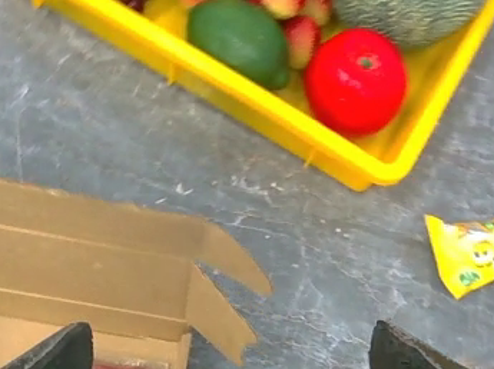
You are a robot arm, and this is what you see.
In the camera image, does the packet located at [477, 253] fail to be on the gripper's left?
yes
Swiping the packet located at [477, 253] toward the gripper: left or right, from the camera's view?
left
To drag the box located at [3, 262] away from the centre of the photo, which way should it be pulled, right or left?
left
